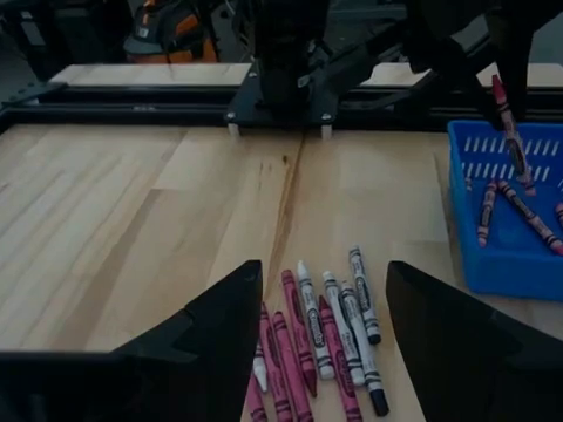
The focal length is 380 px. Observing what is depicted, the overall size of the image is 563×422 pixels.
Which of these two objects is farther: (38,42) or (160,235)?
(38,42)

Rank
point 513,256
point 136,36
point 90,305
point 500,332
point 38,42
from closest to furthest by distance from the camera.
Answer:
1. point 500,332
2. point 513,256
3. point 90,305
4. point 136,36
5. point 38,42

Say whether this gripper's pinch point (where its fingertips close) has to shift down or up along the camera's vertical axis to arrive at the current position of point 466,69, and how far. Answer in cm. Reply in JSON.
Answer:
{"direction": "up", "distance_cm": 10.7}

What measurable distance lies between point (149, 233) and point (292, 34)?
0.233m

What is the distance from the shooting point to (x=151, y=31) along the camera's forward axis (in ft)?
6.097

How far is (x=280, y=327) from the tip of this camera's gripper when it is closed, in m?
0.152

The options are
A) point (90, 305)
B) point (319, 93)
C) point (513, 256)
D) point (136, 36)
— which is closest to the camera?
point (513, 256)

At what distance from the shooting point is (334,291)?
26.7cm

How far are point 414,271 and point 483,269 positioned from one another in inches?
6.47

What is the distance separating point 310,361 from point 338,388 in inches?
0.89

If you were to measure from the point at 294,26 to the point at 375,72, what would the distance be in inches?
7.82

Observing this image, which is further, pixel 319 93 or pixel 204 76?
pixel 204 76

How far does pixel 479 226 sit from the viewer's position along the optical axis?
302 mm

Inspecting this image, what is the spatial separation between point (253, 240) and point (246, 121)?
0.161 m

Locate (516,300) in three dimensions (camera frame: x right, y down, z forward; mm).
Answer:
(164, 63, 257)

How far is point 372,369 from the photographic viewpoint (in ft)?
0.734

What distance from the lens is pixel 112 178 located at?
1.323 feet

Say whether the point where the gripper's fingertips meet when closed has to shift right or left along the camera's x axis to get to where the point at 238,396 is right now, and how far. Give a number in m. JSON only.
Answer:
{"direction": "left", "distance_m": 0.023}

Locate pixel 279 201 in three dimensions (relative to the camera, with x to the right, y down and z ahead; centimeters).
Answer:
(-0.1, -0.9, 35.4)

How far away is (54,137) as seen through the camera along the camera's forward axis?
478mm

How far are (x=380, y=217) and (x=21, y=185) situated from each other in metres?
0.372

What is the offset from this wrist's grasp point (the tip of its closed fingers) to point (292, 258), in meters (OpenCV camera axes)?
(-0.005, 0.018, 0.193)

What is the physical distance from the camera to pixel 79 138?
1.543 feet

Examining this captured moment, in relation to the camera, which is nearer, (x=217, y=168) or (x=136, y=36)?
(x=217, y=168)

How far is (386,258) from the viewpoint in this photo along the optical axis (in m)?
0.294

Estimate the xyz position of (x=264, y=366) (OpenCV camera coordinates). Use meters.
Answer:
(-0.010, 0.096, 0.234)

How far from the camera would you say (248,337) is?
85 mm
